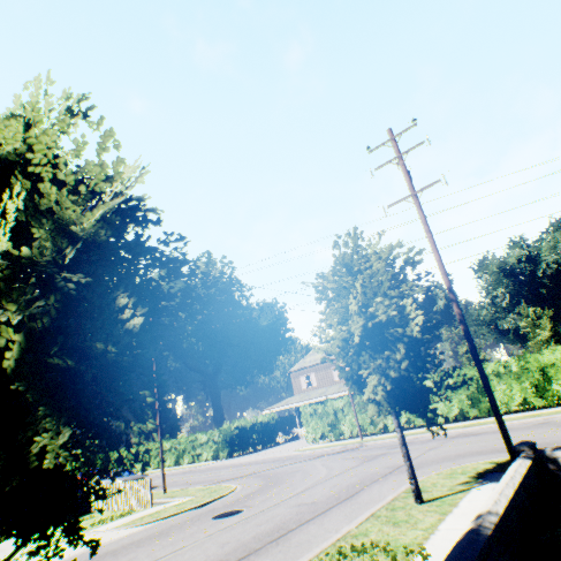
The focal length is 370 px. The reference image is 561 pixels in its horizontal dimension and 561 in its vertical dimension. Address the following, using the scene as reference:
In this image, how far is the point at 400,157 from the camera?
13727 mm

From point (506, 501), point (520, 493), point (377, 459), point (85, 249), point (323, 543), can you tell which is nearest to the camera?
point (85, 249)

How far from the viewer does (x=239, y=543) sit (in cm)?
943

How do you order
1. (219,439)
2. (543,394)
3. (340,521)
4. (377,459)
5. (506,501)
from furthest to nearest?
(219,439) → (543,394) → (377,459) → (340,521) → (506,501)

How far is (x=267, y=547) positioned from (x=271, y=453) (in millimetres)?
24963

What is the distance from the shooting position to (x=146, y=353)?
484 cm

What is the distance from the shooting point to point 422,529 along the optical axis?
24.0 ft

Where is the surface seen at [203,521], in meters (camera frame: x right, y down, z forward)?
(-2.58, 8.08, 12.61)

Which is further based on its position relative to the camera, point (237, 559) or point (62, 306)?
point (237, 559)

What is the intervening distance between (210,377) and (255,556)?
226 ft

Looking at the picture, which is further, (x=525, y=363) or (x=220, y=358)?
(x=220, y=358)

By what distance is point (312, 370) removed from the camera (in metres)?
46.5

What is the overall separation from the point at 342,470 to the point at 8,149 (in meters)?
16.9

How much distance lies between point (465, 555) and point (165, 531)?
11.3 m

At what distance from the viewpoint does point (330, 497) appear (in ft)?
39.6

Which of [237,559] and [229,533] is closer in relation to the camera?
[237,559]

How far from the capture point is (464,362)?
5930 centimetres

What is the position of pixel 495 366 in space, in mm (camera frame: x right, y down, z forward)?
(13524, 5428, 22921)

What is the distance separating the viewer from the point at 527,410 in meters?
22.9

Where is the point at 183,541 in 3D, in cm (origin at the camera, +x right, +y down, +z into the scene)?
(-273, 739, 1063)

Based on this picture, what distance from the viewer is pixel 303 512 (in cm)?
1099

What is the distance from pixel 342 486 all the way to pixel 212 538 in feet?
16.2

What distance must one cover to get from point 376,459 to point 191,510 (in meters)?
8.40
